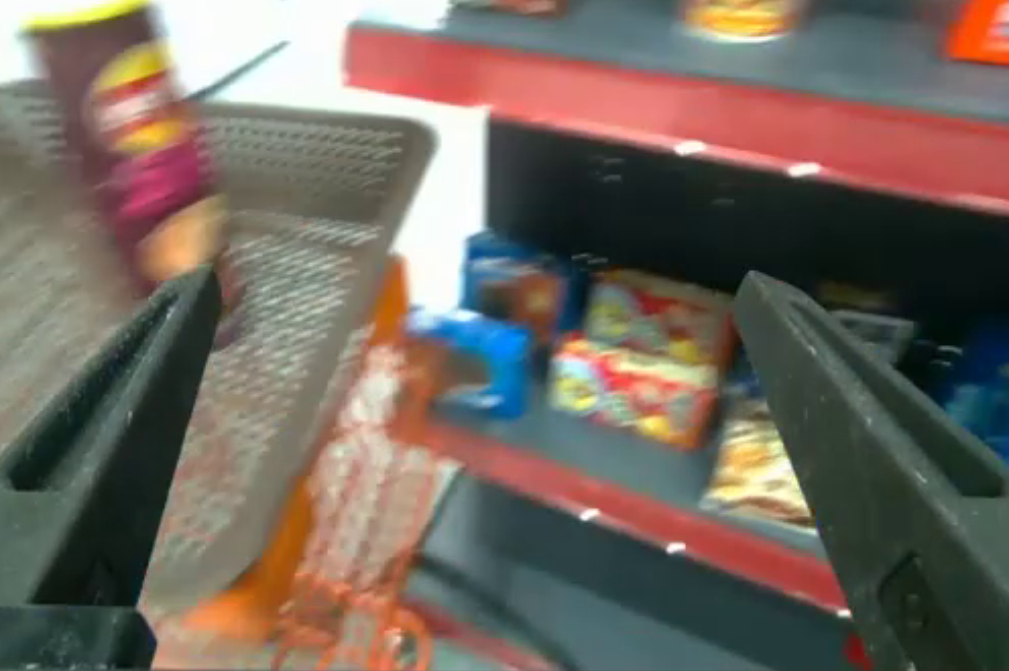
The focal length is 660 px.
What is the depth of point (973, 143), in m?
0.32
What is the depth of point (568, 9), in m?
0.44
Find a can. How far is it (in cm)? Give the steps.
Position in the image: (133, 127)
Edges: (94, 197), (201, 152)
Span in the image = √((201 − 94)² + (197 − 152)²) = 116 px
Real span ≈ 5.2 cm
Distance = focal length × real span / span in the image = 660 × 5.2 / 116 = 29.6 cm
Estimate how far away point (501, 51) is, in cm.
39.9
